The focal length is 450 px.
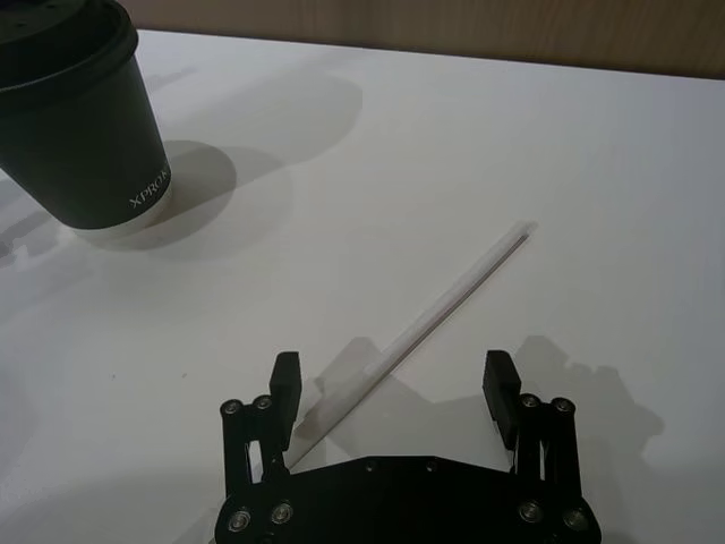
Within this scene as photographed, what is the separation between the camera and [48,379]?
7.61 inches

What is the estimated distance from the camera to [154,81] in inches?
13.37

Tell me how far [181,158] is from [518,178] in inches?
8.24

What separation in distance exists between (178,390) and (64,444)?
47mm

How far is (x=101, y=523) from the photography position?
0.527 ft

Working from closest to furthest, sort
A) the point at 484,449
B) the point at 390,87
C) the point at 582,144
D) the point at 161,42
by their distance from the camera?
the point at 484,449, the point at 582,144, the point at 390,87, the point at 161,42

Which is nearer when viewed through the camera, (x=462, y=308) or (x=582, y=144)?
(x=462, y=308)

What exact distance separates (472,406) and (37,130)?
0.207 metres

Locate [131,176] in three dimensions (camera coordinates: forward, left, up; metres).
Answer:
(0.215, 0.113, 0.047)

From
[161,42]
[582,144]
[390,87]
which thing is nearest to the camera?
[582,144]

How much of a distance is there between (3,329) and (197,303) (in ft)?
0.297

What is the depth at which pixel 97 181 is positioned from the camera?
0.206 metres

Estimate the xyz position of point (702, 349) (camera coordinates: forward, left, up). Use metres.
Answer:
(0.194, -0.149, -0.034)

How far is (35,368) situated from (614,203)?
30.5cm

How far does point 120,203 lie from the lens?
221 millimetres

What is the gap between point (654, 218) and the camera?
244 mm

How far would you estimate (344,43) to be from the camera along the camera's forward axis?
36.5 cm

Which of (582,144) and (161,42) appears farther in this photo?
(161,42)

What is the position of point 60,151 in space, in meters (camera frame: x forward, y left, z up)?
(0.186, 0.129, 0.051)

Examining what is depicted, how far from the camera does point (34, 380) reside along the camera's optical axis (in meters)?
0.193

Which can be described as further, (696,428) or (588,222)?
(588,222)

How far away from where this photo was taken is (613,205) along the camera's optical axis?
25.1 centimetres

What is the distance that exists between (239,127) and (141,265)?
12.2cm
